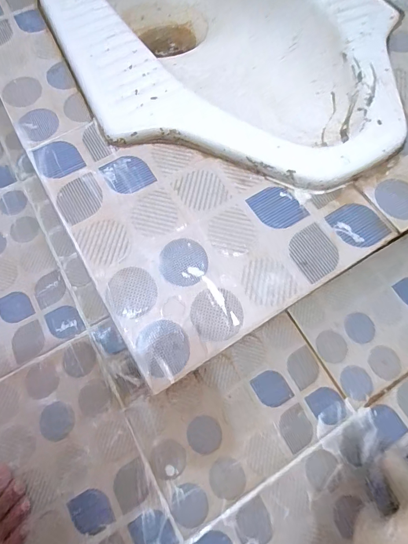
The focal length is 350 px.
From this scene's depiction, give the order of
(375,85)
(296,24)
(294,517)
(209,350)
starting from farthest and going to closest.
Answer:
(294,517)
(296,24)
(375,85)
(209,350)

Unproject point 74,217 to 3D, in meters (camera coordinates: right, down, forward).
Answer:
(-0.116, -0.049, 0.295)

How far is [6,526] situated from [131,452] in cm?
14.3

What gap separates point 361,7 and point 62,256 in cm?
48.5

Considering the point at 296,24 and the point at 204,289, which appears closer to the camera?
the point at 204,289

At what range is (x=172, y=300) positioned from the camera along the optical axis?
29.0 cm

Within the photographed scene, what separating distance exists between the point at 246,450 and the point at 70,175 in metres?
0.375

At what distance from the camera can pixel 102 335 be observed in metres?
0.462

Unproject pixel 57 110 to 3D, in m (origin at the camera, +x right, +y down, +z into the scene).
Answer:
(-0.151, -0.167, 0.322)

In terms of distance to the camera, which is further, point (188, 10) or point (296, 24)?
point (188, 10)

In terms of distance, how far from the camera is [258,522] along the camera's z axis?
44.6 cm

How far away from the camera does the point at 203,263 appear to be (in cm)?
29.8

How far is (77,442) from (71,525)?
7.8 centimetres

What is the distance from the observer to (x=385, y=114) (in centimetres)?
33.9

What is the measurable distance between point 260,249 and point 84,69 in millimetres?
259

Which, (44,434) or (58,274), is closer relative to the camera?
(44,434)

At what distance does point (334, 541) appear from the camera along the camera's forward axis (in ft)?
1.490

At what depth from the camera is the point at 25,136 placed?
0.312m

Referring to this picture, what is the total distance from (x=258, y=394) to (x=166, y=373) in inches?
9.29

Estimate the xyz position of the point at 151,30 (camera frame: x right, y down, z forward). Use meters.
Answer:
(-0.082, -0.390, 0.502)

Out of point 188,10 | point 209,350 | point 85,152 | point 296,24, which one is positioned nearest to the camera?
point 209,350

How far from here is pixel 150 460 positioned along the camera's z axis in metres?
0.442

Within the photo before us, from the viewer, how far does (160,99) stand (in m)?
0.318
